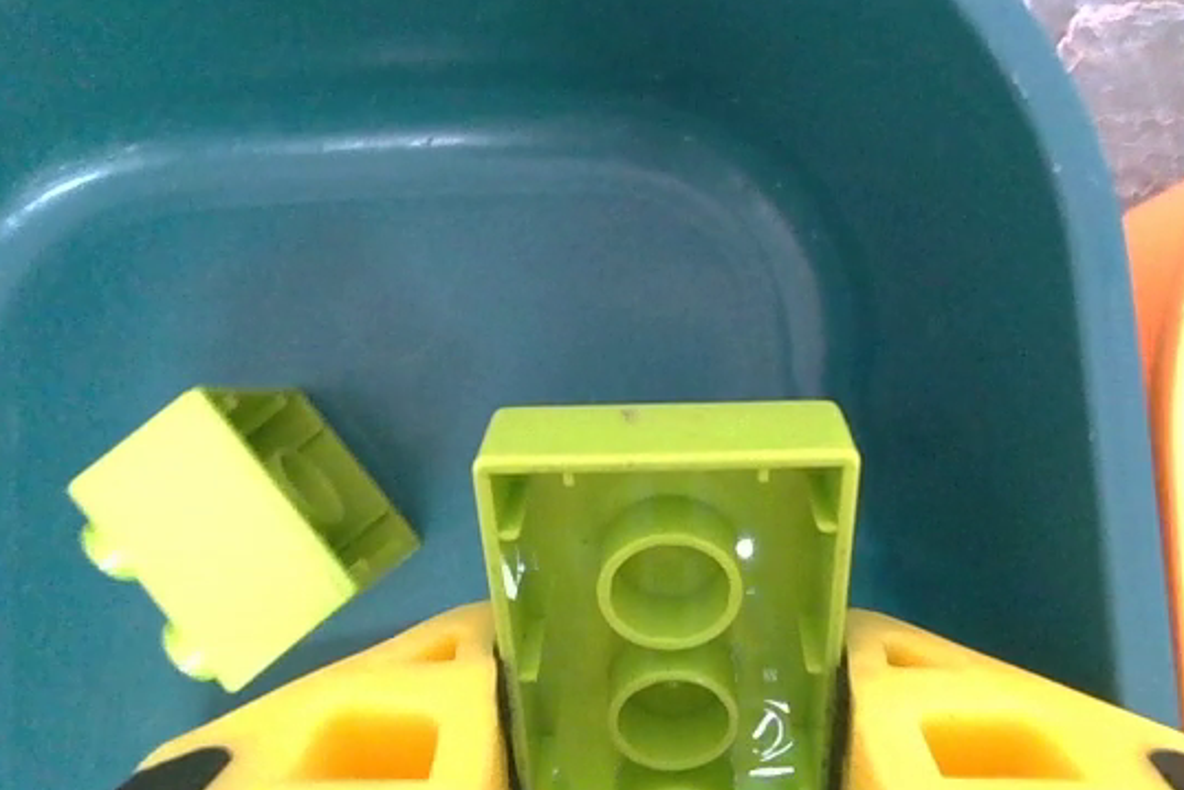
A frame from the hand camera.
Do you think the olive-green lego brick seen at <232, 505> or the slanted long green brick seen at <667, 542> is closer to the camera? The slanted long green brick
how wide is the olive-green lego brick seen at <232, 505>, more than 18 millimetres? Yes
